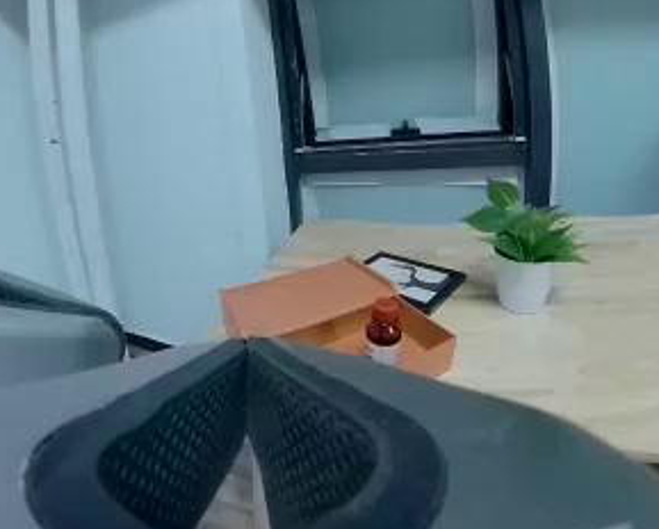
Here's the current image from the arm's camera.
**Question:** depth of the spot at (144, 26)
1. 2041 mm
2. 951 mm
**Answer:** 2

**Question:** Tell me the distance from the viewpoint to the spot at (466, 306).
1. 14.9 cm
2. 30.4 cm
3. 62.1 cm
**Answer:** 3

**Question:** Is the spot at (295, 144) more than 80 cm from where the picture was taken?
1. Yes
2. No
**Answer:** 1

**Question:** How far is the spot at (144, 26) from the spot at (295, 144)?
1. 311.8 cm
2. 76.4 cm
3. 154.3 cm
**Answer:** 2

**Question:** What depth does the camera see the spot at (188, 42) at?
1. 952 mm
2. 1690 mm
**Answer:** 1

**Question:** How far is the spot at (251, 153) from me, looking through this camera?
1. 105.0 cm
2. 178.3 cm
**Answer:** 1

